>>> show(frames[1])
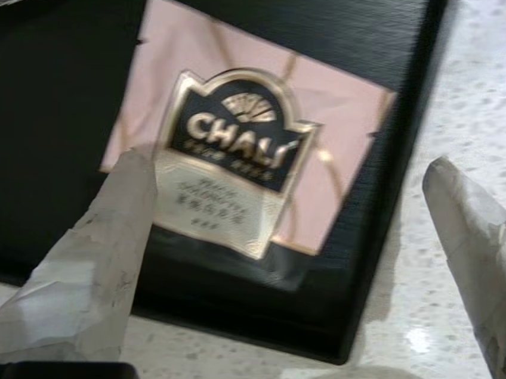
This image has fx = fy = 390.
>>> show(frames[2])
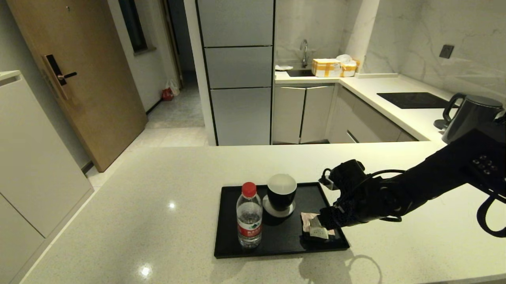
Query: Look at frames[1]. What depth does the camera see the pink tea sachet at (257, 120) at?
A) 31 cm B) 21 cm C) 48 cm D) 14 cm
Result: D)
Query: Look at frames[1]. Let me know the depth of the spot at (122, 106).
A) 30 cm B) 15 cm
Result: B)
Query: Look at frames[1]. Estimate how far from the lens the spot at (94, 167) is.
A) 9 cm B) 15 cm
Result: B)
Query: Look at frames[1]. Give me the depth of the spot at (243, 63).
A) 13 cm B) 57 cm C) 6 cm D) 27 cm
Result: A)
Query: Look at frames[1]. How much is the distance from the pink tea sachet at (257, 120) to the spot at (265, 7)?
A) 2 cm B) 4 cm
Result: B)
